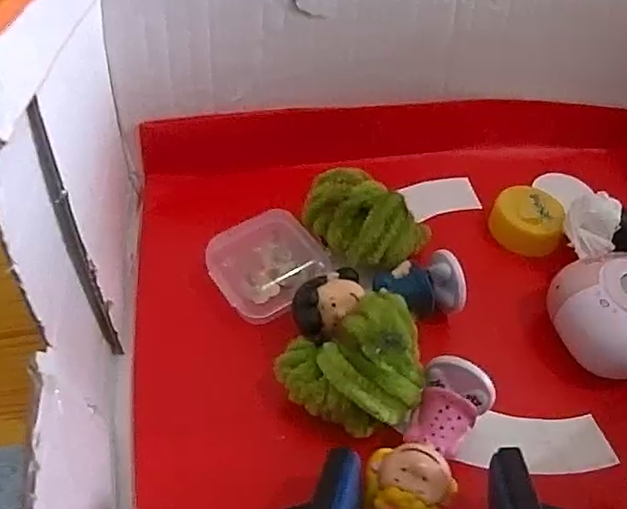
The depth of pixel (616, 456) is 132 millimeters.
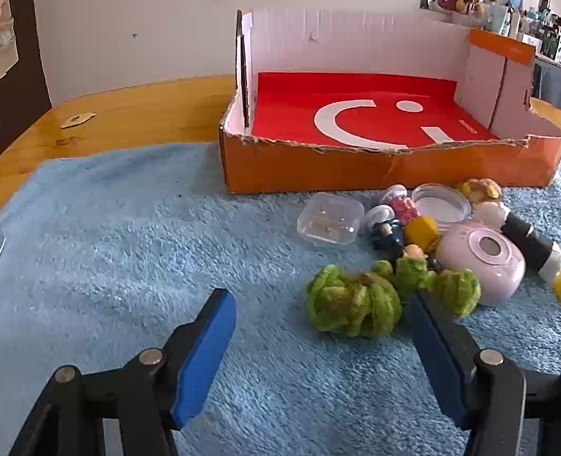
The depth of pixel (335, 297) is 125 millimeters.
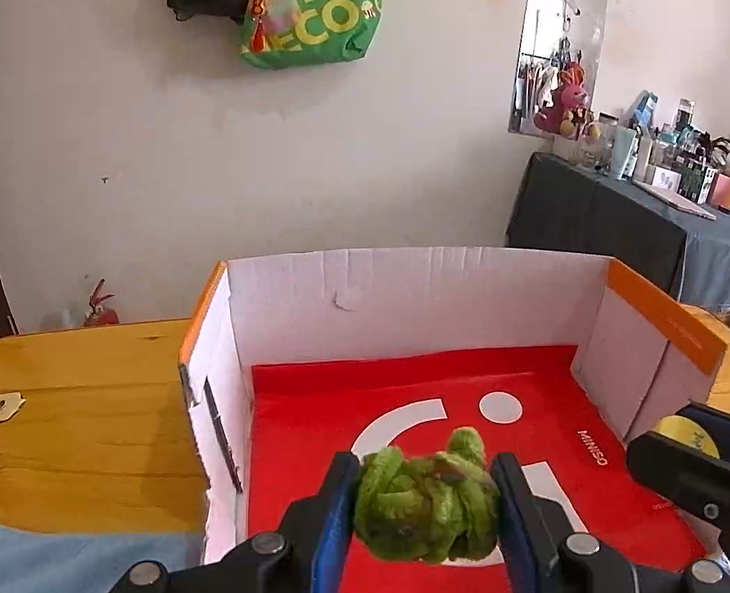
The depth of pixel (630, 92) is 1127 millimeters.
